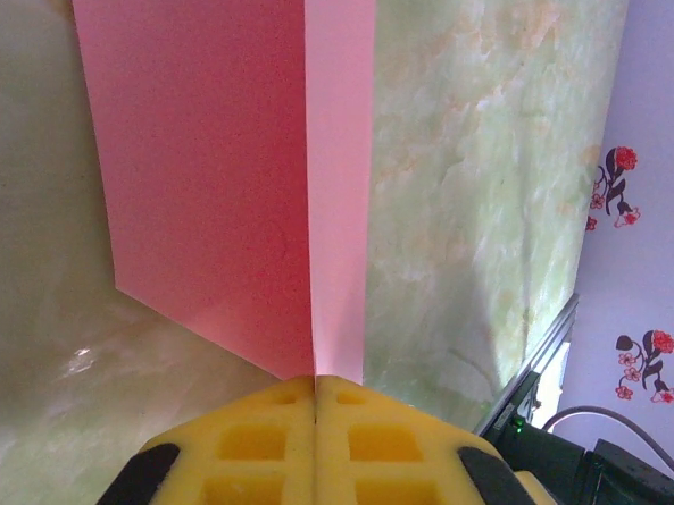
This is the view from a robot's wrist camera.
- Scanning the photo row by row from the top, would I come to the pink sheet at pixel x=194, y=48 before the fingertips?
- Yes
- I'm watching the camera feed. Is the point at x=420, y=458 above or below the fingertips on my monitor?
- Below
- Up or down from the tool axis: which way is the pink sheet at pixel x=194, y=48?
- Up
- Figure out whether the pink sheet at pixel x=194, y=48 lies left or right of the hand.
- Left
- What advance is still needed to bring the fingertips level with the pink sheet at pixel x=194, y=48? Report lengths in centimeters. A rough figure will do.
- Approx. 1 cm
